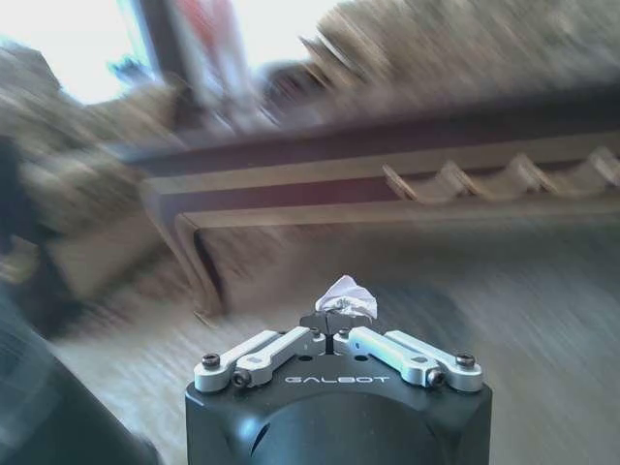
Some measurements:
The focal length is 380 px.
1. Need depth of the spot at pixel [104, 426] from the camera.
About 39.6 centimetres
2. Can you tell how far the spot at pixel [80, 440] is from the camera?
About 36.7 centimetres
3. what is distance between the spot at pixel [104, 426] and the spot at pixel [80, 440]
About 3.0 centimetres
